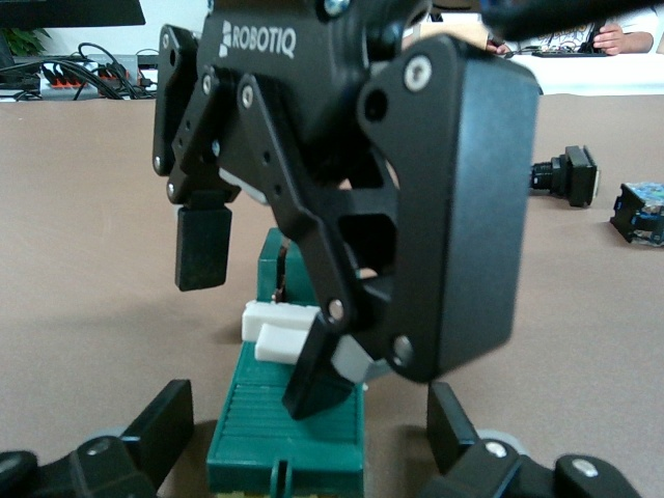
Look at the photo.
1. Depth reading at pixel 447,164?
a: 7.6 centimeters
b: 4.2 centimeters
a
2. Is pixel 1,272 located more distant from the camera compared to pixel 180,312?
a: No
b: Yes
b
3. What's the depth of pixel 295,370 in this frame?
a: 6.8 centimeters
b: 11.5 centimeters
b
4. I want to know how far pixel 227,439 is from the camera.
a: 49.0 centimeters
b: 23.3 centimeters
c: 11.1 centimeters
c
